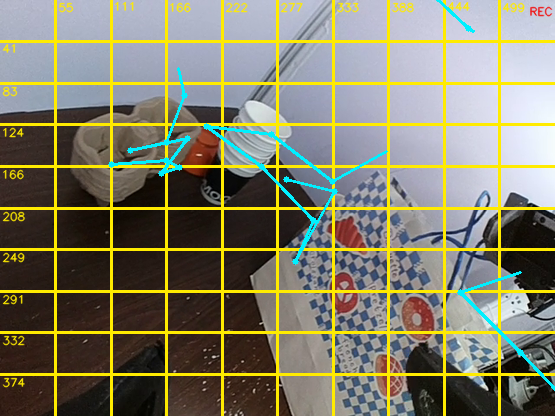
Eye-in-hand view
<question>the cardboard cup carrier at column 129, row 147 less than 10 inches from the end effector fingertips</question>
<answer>no</answer>
